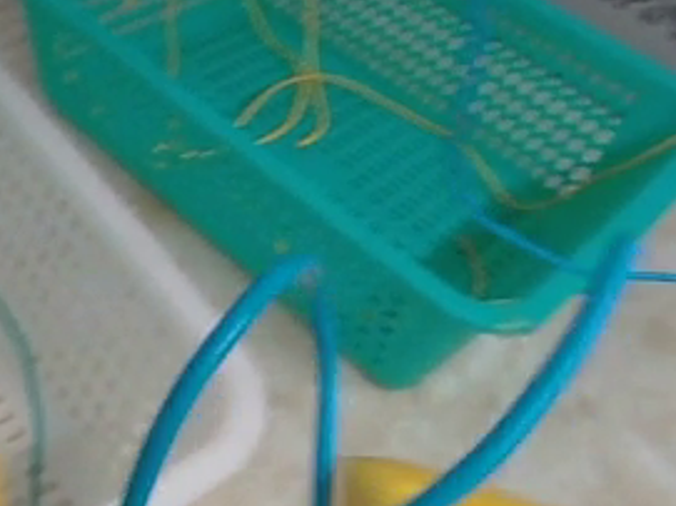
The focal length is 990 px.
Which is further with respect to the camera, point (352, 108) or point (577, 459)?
point (352, 108)

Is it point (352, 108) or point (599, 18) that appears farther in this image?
point (599, 18)

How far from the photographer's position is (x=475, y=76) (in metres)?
0.631

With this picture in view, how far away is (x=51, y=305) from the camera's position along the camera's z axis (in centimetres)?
40.8

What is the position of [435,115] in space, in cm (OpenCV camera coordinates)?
(6.1, -9.0, 65.2)

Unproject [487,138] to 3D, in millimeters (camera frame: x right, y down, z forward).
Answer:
(92, -73, 638)

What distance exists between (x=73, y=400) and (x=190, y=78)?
0.916ft

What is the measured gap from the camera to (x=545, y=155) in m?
0.622

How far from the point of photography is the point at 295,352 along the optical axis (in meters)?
0.499

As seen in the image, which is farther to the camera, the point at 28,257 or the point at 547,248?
the point at 547,248

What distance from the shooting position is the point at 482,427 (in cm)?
50.1

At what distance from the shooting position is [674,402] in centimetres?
55.1

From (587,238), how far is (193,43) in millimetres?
313

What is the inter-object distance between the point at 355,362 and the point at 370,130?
193mm

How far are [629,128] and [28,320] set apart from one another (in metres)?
0.357

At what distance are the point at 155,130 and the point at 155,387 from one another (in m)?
0.161

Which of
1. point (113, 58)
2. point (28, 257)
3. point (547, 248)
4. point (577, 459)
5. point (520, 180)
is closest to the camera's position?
point (28, 257)

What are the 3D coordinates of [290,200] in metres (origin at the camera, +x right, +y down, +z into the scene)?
(-0.021, -0.023, 0.425)

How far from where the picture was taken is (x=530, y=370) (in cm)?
53.8

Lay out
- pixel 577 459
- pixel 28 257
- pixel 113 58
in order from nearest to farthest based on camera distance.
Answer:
1. pixel 28 257
2. pixel 113 58
3. pixel 577 459

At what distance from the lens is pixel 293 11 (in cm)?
68.7

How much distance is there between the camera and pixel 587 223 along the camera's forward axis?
1.876 feet

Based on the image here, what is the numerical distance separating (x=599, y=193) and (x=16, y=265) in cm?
32.8
